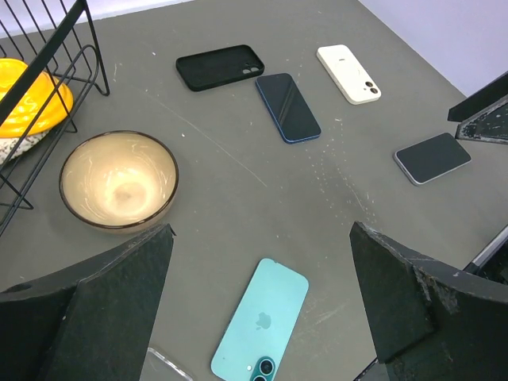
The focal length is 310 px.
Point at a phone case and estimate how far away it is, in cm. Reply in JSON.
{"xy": [205, 71], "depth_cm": 54.4}
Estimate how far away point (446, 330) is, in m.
0.071
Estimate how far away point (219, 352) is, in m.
0.344
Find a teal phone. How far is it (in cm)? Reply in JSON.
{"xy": [255, 341], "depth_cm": 35.5}
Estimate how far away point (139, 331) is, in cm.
11.0
